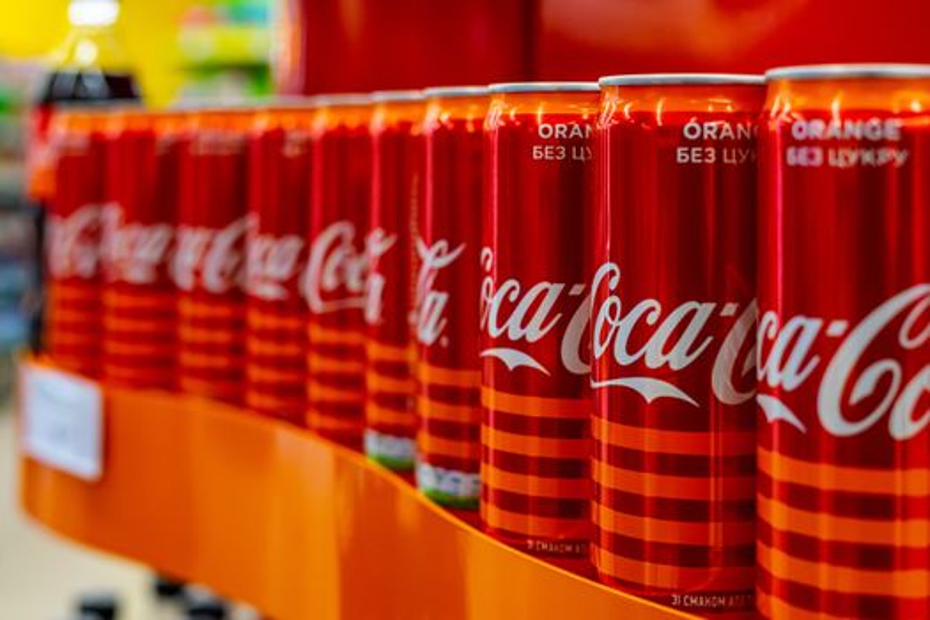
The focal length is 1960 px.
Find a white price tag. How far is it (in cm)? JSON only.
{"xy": [62, 422], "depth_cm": 89.9}
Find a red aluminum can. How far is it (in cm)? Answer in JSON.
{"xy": [537, 317], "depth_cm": 56.0}
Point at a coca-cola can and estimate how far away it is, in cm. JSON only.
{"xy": [677, 341], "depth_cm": 51.3}
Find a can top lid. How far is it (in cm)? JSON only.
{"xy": [681, 78], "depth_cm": 50.8}
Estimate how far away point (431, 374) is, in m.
0.617
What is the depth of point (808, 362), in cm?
47.6
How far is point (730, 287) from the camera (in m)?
0.510
